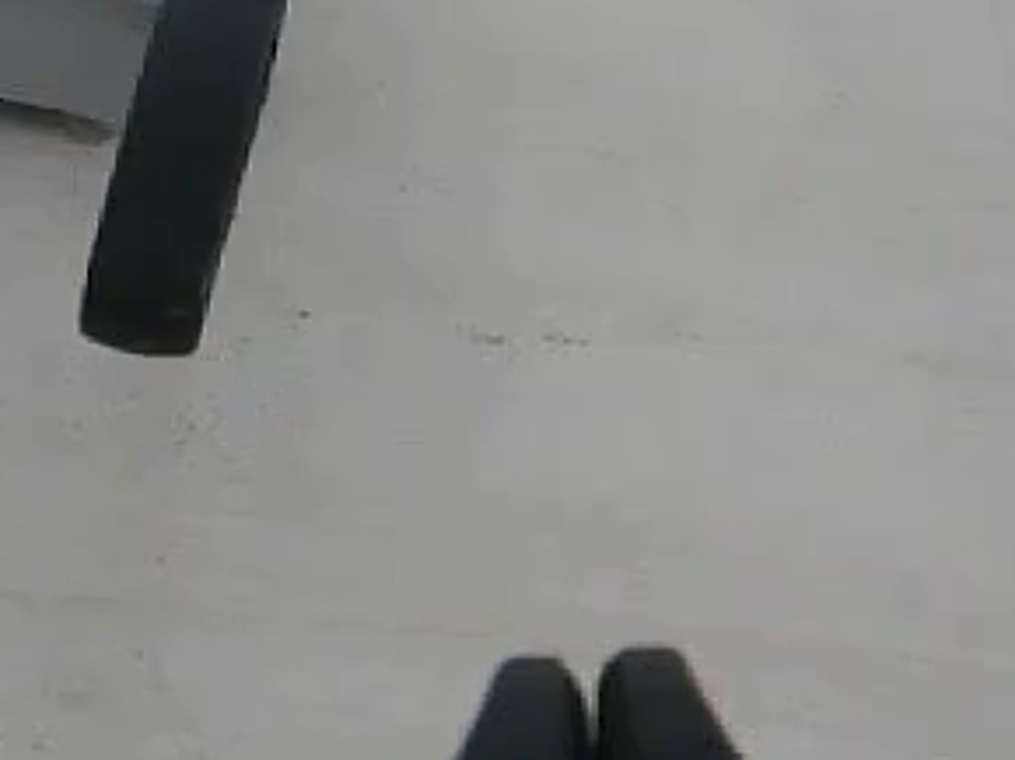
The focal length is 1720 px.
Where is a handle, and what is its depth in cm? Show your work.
Pixel: (201, 127)
Endpoints: (139, 97), (257, 130)
Size in the image = sqrt((257 - 139)^2 + (130 - 97)^2) = 123 px
Real size ≈ 1.9 cm
Distance = focal length * real size / size in the image = 1720 * 1.9 / 123 = 26.6 cm
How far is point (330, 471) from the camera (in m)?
0.31
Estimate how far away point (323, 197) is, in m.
0.36
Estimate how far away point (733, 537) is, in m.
0.33
